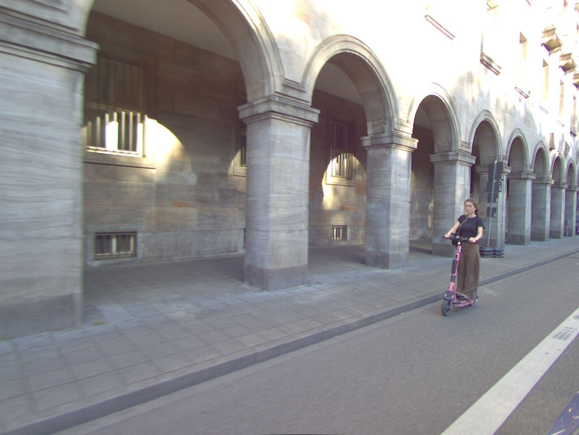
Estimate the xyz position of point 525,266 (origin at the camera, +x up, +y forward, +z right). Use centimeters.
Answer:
(-130, 978, 655)

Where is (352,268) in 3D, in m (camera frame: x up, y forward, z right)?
(-1.12, 8.14, 1.43)

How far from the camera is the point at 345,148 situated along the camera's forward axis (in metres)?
12.4

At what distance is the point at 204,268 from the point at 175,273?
0.71m

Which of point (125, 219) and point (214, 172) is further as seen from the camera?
point (214, 172)

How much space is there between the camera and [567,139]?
20.4 metres

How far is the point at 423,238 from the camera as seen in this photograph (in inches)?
626

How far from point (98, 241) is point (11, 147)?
437 centimetres

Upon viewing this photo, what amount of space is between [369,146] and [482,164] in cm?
543

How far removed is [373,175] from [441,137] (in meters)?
3.80

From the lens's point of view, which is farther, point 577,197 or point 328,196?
point 577,197

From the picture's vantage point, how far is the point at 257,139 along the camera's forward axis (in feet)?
20.2

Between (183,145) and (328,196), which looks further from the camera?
(328,196)

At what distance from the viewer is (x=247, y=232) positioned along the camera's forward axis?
6.44m

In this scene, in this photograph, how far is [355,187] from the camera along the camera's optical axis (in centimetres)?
1292

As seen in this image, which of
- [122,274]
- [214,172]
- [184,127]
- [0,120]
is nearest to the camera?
[0,120]

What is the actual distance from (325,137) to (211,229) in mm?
5008

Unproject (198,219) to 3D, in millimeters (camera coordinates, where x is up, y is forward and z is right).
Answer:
(-57, 8856, -2220)

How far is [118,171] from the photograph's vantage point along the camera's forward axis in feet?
25.0

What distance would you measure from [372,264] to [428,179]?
9.40 m

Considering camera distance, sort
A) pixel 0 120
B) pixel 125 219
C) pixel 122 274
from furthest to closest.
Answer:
pixel 125 219 > pixel 122 274 > pixel 0 120

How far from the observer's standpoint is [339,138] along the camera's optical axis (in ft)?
42.8

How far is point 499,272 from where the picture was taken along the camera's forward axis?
27.9 feet
